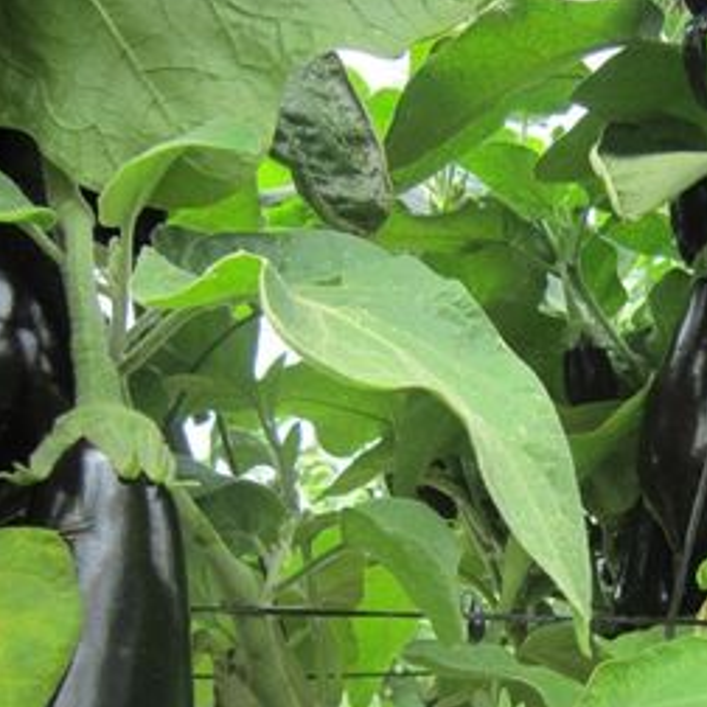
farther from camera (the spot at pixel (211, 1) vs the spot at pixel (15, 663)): spot at pixel (211, 1)
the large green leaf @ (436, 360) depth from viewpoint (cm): 80.4
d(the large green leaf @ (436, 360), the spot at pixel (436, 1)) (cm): 17.4
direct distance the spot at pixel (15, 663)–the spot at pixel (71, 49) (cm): 27.0
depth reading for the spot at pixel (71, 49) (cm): 89.6
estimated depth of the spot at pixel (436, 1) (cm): 90.4
